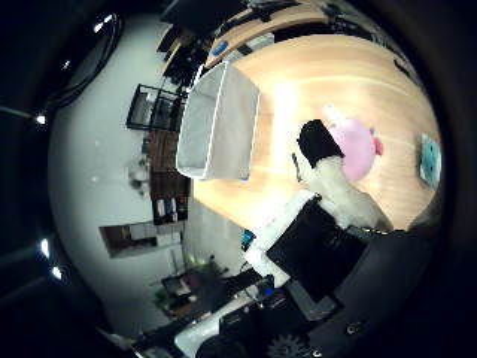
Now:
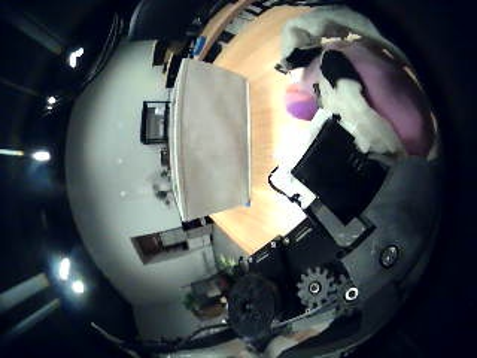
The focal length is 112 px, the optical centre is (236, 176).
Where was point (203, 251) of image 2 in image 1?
[172, 249]
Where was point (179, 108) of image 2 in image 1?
[221, 95]
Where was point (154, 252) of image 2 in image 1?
[122, 246]
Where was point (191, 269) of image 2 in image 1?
[159, 266]
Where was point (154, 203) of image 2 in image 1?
[127, 192]
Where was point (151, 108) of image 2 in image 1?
[143, 93]
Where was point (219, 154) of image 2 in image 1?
[237, 134]
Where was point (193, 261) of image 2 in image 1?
[161, 259]
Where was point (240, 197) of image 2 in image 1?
[243, 170]
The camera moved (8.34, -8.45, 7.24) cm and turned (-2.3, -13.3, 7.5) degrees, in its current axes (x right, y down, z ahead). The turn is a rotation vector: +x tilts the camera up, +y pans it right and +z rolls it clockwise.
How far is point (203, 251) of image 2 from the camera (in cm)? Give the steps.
Same point in image 1: (172, 249)
Lens distortion: too large to triangulate
Depth by eye ~ 285.2 cm
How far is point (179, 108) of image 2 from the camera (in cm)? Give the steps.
Same point in image 1: (221, 95)
Lens distortion: too large to triangulate
Depth by eye ~ 15.1 cm
